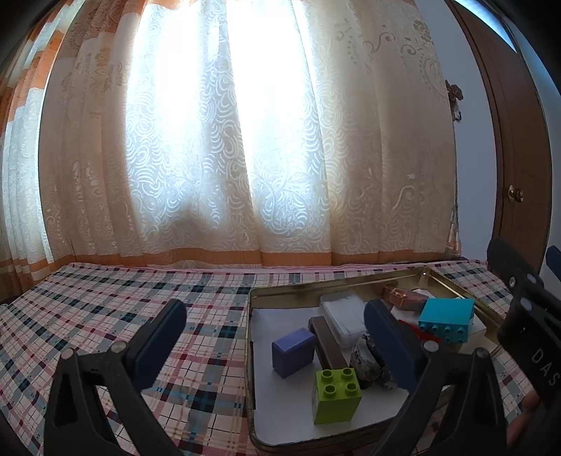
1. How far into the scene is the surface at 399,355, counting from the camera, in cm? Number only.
6.3
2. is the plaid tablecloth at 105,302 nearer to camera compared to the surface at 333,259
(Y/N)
Y
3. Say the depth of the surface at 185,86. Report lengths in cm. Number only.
32.5
